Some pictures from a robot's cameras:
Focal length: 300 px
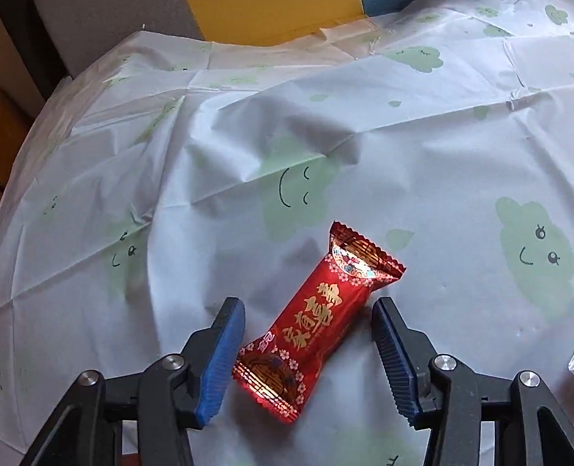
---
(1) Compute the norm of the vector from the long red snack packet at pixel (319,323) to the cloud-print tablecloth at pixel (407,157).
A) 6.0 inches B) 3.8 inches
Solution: B)
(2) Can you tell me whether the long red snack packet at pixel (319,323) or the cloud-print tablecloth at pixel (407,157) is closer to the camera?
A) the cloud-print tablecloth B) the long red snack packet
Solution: B)
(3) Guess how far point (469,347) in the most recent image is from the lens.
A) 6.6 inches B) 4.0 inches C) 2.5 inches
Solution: B)
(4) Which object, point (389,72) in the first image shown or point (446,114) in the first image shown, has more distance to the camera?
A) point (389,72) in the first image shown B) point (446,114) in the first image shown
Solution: A)
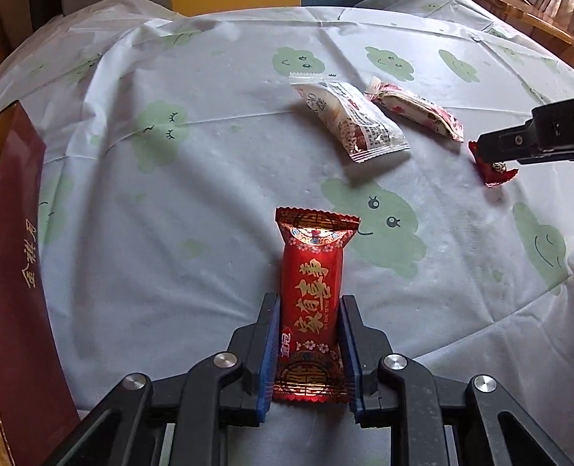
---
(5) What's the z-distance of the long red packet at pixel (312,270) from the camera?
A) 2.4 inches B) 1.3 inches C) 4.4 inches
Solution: C)
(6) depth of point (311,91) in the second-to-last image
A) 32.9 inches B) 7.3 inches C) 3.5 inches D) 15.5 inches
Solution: B)
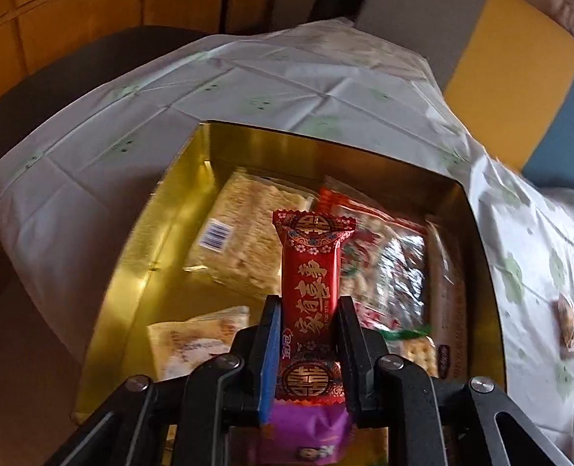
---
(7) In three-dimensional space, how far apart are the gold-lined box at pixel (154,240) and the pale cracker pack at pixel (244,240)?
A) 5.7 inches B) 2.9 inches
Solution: B)
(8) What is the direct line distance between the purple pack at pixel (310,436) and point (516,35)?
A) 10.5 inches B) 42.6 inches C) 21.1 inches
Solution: B)
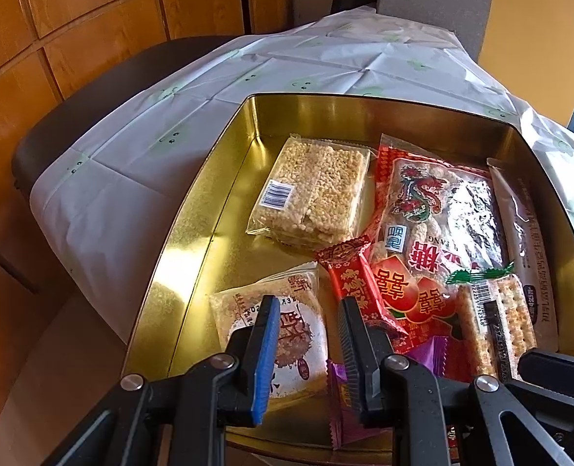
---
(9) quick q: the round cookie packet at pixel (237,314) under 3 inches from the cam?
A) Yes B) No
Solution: B)
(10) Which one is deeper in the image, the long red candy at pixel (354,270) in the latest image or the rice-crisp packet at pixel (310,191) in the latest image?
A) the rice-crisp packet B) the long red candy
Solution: A)
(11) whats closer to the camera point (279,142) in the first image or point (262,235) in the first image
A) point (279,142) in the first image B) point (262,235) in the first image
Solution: B)
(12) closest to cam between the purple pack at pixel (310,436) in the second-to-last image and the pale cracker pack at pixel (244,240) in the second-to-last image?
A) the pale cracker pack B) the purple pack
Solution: B)
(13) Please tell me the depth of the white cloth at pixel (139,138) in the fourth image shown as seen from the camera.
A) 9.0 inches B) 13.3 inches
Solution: B)
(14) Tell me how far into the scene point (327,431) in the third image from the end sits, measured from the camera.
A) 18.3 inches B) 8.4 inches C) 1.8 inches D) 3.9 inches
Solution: D)
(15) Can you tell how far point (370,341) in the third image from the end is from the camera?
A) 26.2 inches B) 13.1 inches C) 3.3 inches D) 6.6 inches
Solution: C)
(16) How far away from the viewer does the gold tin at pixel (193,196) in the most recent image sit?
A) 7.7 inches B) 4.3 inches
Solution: A)
